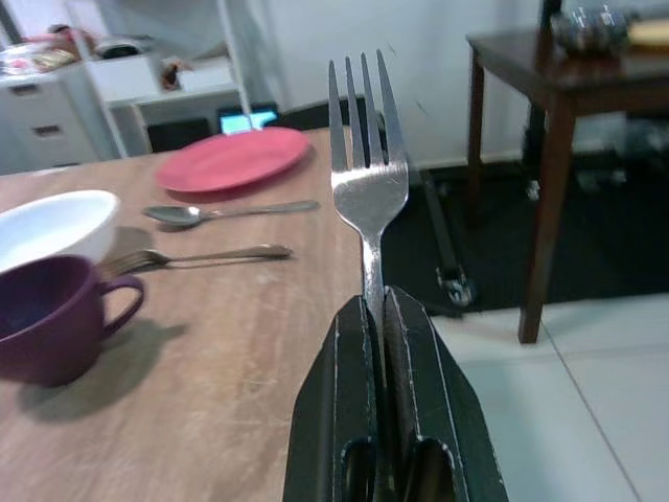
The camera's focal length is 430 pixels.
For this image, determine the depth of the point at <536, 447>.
Approximately 0.828 m.
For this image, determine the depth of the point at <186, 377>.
Approximately 0.282 m.
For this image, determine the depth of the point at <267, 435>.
Approximately 0.236 m.
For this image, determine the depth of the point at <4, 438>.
Approximately 0.261 m.
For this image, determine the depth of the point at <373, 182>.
Approximately 0.132 m.
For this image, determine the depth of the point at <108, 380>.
Approximately 0.289 m.
